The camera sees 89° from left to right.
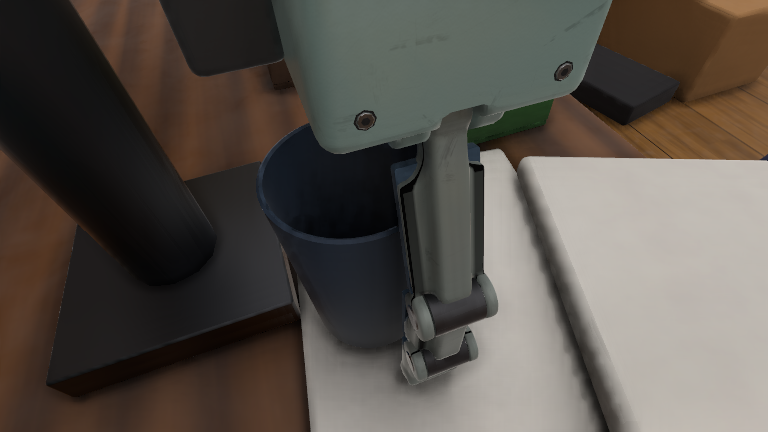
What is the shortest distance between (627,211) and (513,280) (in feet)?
0.260

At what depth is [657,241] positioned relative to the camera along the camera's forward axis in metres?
0.213

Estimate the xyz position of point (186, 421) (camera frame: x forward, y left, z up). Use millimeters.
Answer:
(191, 96, -100)

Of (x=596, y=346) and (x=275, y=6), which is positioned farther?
(x=596, y=346)

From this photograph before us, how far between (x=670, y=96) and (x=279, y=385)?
1.851 meters

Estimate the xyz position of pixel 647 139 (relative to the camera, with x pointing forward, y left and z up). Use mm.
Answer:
(1428, -958, 278)

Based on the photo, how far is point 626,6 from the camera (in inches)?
64.88

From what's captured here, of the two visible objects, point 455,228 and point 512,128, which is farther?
point 512,128

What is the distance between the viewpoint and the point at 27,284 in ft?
0.813

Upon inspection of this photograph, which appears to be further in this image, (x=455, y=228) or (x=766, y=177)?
(x=766, y=177)

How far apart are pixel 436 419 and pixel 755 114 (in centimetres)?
196.2

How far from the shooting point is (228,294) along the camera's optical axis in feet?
0.690

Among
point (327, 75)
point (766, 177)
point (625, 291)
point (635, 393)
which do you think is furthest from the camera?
point (766, 177)

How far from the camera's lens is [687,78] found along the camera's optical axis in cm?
149.7

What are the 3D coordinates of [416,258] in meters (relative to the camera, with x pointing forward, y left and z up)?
(0.111, -0.009, -0.012)

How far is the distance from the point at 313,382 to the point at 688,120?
180.9 cm

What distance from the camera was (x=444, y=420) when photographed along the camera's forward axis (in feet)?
0.579

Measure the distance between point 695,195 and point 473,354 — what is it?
19.0cm

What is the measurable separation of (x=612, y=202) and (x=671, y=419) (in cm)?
12.0

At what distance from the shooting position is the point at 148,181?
0.175 meters

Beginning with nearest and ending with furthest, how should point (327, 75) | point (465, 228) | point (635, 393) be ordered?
point (327, 75)
point (465, 228)
point (635, 393)

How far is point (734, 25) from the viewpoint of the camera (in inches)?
51.76

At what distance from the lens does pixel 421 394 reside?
0.184 m
